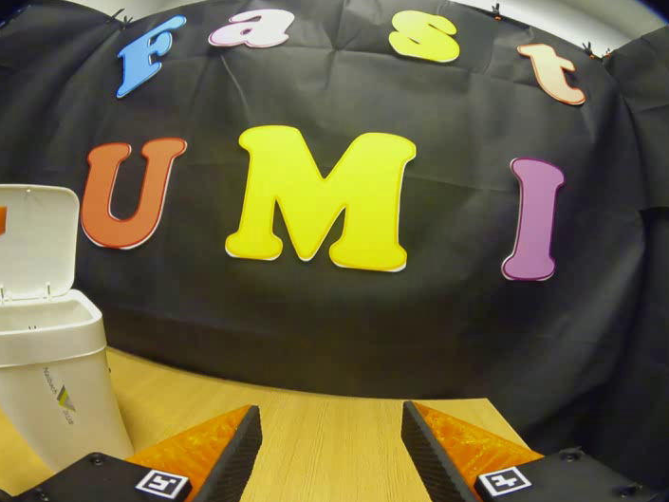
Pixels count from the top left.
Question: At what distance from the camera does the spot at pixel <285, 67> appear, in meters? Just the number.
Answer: 0.604

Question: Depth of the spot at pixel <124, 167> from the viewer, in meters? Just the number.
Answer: 0.607

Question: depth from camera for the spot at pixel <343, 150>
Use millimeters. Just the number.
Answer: 587

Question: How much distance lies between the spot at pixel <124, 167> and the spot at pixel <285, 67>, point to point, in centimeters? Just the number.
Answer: 48.3

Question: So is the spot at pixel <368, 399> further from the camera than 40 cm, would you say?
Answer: yep

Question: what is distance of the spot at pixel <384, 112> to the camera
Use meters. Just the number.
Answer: 0.584

